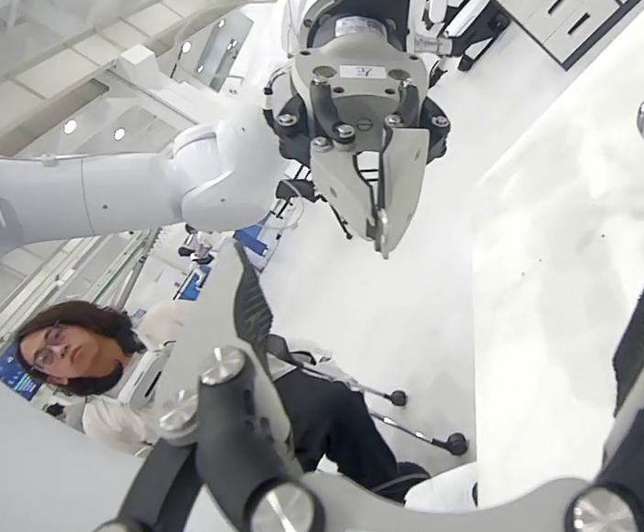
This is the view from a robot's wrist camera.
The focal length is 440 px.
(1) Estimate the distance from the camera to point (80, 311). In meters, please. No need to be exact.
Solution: The camera's distance to point (80, 311) comes out to 1.6 metres.
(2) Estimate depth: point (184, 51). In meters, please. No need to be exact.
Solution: The picture puts point (184, 51) at a depth of 5.6 metres.
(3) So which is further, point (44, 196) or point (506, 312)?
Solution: Of point (44, 196) and point (506, 312), the one with the larger depth is point (44, 196).
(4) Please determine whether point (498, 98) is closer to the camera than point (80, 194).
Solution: No.
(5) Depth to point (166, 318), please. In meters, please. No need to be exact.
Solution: The depth of point (166, 318) is 1.6 metres.
